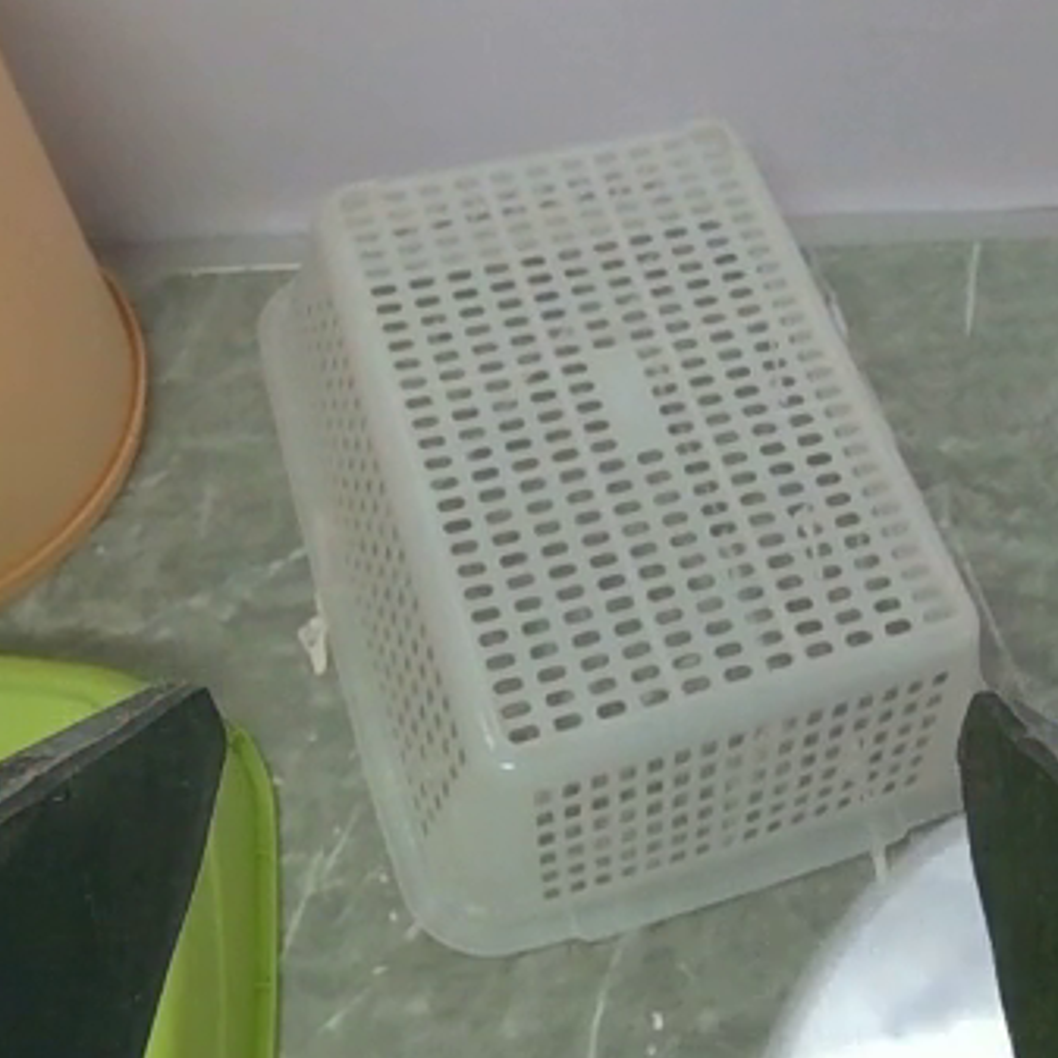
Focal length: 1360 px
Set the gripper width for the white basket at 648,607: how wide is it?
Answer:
25.1 centimeters
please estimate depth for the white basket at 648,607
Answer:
49.5 centimeters
